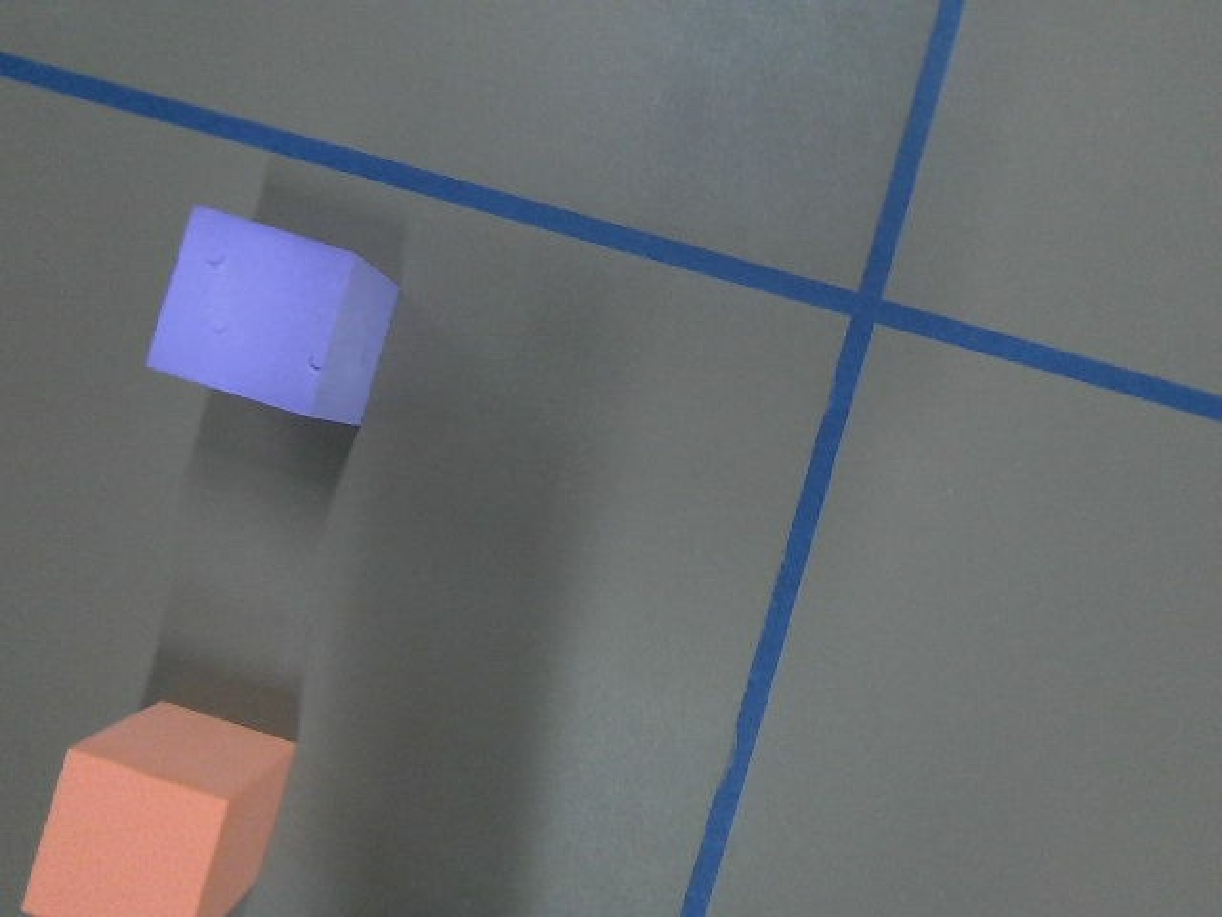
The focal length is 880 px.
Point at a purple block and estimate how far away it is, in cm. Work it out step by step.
Location: (273, 314)
Endpoints: (170, 285), (381, 349)
Apparent size = √((381 - 170)² + (349 - 285)²) = 220 px
Actual size ≈ 8.0 cm
Depth = focal length × actual size / apparent size = 880 × 8.0 / 220 = 32.0 cm
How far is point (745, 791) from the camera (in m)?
0.37
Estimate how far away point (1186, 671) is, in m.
0.36
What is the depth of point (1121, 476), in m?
0.36
